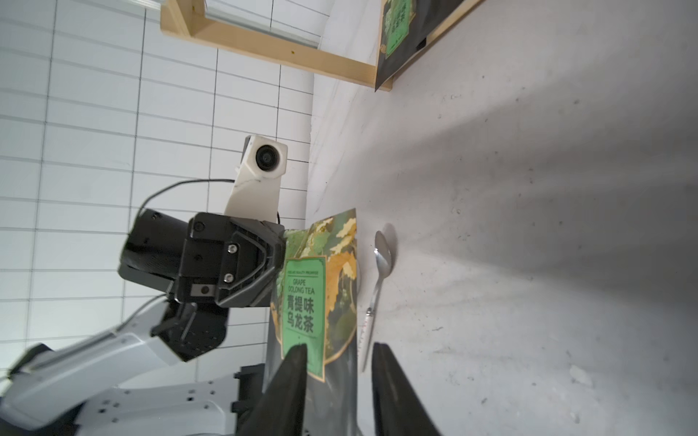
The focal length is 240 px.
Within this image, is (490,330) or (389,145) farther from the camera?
(389,145)

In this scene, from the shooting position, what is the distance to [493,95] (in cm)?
15.8

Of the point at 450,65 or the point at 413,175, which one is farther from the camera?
the point at 413,175

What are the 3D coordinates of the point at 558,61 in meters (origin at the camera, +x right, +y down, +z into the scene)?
(0.112, -0.075, 0.124)

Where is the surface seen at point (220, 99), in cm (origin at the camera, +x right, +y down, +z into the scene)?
(-32.6, -30.5, 66.8)

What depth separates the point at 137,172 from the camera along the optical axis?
60.2 centimetres

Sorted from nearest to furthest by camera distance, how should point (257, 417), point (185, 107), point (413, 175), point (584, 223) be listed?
1. point (257, 417)
2. point (584, 223)
3. point (413, 175)
4. point (185, 107)

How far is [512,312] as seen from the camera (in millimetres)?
140

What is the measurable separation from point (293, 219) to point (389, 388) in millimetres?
676

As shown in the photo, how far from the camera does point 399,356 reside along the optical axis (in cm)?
24.1

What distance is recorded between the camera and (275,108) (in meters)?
0.716

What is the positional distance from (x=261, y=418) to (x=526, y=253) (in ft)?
0.478

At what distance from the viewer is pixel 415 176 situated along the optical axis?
0.233m

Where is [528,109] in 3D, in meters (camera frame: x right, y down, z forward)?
(0.107, -0.057, 0.137)

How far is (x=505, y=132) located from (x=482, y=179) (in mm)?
29

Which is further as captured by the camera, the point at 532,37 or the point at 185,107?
the point at 185,107

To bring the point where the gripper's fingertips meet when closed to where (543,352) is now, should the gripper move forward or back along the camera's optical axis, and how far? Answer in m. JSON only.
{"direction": "forward", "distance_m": 0.028}

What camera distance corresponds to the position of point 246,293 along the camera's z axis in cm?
17.0

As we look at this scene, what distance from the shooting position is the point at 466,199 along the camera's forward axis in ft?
0.571

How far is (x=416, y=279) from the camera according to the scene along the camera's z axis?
223 millimetres

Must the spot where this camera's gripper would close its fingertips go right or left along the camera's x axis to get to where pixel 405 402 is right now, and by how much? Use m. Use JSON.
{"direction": "right", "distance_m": 0.017}

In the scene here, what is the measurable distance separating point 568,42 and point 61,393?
1.740ft

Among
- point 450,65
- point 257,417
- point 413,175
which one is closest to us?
point 257,417

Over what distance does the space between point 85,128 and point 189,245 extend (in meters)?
0.655

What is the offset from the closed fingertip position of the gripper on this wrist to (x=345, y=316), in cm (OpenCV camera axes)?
(0.2, -1.5, 0.1)

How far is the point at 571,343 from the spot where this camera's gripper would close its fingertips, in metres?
0.109

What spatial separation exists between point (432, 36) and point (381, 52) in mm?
55
